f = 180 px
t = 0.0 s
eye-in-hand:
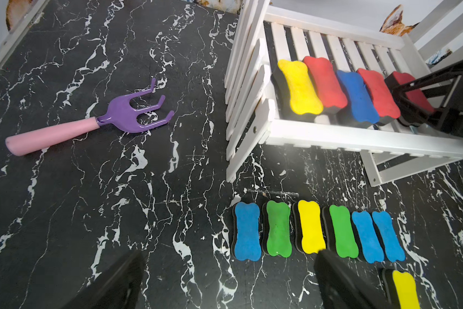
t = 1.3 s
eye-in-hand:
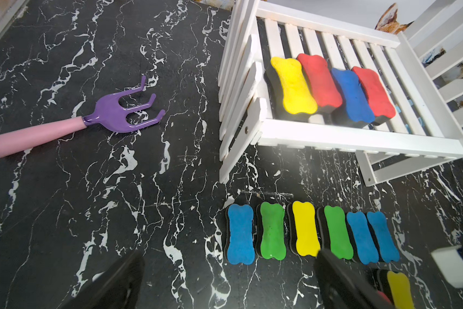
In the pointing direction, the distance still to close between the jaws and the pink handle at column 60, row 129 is 177 mm.
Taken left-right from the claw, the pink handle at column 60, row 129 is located 235 mm to the left.
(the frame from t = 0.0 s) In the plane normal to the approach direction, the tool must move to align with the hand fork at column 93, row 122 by 204 mm to the left and 6 mm up.
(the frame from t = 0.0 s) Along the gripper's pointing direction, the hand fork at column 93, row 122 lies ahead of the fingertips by 202 mm.
